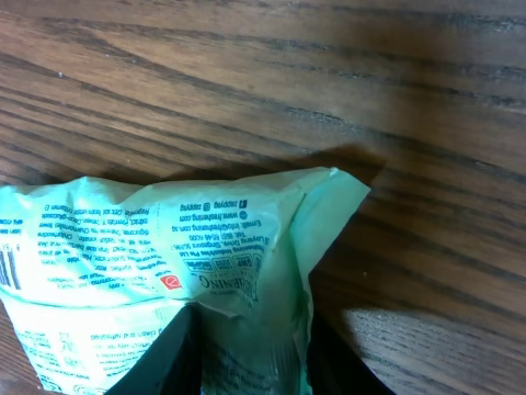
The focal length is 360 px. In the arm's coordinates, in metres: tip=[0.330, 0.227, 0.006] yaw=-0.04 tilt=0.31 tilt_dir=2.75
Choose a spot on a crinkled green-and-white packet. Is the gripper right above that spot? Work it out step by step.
Crinkled green-and-white packet: pixel (105, 251)
Where the gripper would land: (274, 297)
Gap right in the image ≈ -0.039 m
Gap up in the image ≈ 0.021 m
Image right, in the arm's axes = (cos(yaw), sin(yaw)) = (cos(-0.04), sin(-0.04)) = (0.999, -0.040)
Image up, in the arm's axes = (-sin(yaw), cos(yaw)) = (0.040, 0.999)
Move = gap right × image right + gap up × image up = -0.039 × (0.999, -0.040) + 0.021 × (0.040, 0.999) = (-0.038, 0.023) m
New position = tip + move = (0.330, 0.227) + (-0.038, 0.023) = (0.292, 0.250) m
Length of the move = √((-0.038)² + 0.023²) = 0.044 m
Lined up (within 0.02 m)? 0.044 ≥ 0.02, so no
